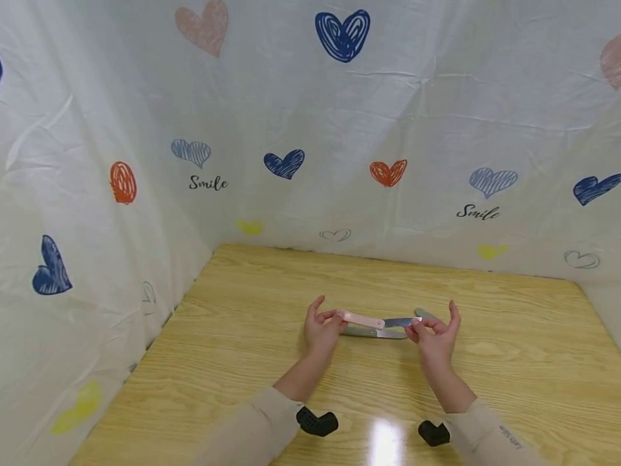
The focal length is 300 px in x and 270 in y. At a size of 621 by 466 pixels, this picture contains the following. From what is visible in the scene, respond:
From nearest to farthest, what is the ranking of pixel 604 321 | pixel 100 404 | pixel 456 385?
pixel 456 385 < pixel 100 404 < pixel 604 321

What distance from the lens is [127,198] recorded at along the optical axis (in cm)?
58.0

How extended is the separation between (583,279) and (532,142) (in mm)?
551

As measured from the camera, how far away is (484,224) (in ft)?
2.09

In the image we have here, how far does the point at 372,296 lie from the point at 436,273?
0.21 m

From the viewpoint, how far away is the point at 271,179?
681mm

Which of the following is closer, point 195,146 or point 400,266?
point 195,146

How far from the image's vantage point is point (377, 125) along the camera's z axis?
50.1cm

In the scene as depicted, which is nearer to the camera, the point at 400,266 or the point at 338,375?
the point at 338,375

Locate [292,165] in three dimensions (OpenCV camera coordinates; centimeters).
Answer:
(-3.5, -15.4, 62.3)

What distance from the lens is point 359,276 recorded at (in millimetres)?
799

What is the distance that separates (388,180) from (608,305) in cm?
66.6

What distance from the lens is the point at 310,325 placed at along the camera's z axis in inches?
22.79

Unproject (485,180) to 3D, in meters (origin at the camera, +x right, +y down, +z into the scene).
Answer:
(0.339, -0.113, 0.547)

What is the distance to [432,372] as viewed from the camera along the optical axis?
47.0cm

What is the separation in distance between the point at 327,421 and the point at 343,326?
185 mm

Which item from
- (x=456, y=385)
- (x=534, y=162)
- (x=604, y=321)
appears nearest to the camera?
(x=456, y=385)

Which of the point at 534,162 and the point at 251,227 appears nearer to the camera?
the point at 534,162

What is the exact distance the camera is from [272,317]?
708 mm

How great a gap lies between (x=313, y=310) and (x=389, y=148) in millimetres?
375

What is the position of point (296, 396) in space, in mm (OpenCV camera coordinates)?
(-21, 278, 468)

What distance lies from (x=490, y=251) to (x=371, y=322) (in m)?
0.39

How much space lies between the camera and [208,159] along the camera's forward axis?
670 mm
